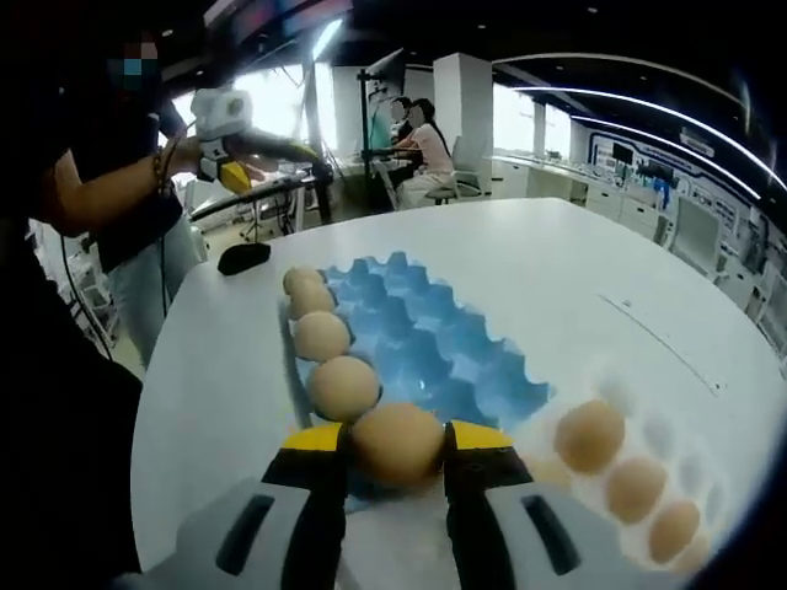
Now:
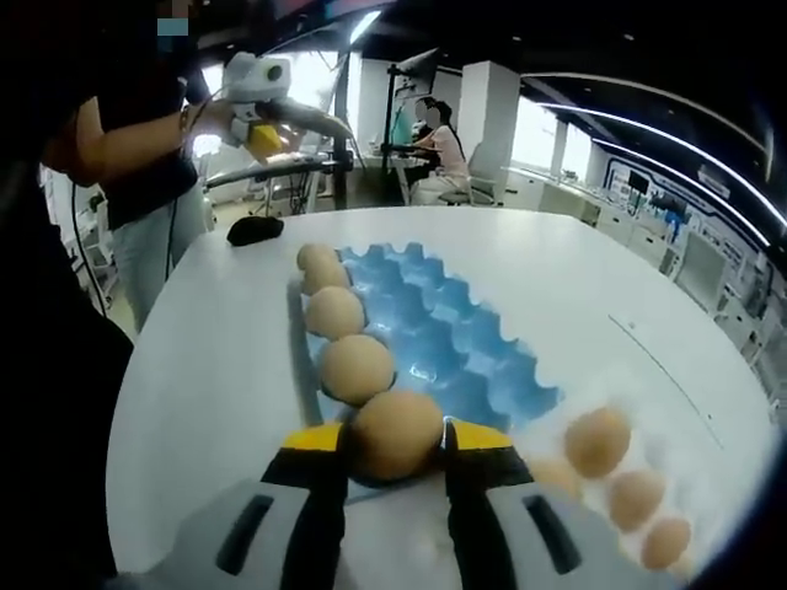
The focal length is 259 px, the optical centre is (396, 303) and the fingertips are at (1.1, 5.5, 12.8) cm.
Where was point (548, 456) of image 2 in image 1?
[539, 454]
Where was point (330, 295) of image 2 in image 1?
[314, 319]
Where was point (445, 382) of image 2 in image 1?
[431, 392]
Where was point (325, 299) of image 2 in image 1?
[310, 323]
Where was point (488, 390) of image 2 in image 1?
[475, 395]
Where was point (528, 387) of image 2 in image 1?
[518, 385]
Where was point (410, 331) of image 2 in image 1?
[394, 344]
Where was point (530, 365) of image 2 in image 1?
[519, 363]
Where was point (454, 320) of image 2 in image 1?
[436, 328]
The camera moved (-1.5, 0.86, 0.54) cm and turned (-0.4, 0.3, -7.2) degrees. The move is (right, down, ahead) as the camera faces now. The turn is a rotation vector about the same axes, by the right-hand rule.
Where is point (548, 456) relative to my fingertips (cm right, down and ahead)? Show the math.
In image 1: (539, 454)
Lens distortion: too large to triangulate
Estimated depth ≈ 10.2 cm
Right of the camera ≈ 8.0 cm
Down from the camera ≈ 8.1 cm
From the fingertips = (right, down, depth) − fingertips = (8.0, 8.1, 10.2) − (1.1, 5.5, 12.8) = (6.9, 2.6, -2.6) cm
Would closing now pinch that exact spot? no
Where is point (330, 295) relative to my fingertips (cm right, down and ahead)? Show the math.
In image 1: (314, 319)
Lens distortion: too large to triangulate
Estimated depth ≈ 16.7 cm
Right of the camera = (x − centre x) × depth / focal length = (330 − 396) × 16.7 / 259 = -4.3 cm
Down from the camera = (y − centre y) × depth / focal length = (295 − 303) × 16.7 / 259 = -0.5 cm
From the fingertips = (right, down, depth) − fingertips = (-4.3, -0.5, 16.7) − (1.1, 5.5, 12.8) = (-5.4, -6.0, 3.9) cm
Would closing now pinch that exact spot? no
